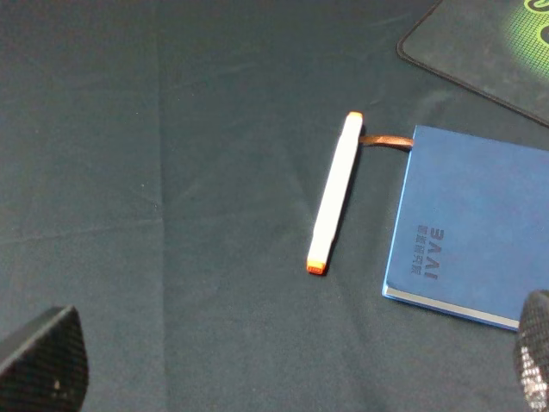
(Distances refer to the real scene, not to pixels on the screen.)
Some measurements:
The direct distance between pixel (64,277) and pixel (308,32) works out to 32 cm.
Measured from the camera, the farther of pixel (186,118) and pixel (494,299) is pixel (186,118).
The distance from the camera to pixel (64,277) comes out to 38 cm.
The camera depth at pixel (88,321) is 36 cm.
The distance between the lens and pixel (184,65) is 50 cm.
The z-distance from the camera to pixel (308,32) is 52 cm.
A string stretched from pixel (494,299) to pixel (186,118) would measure 29 cm.
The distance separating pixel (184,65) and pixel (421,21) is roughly 24 cm.
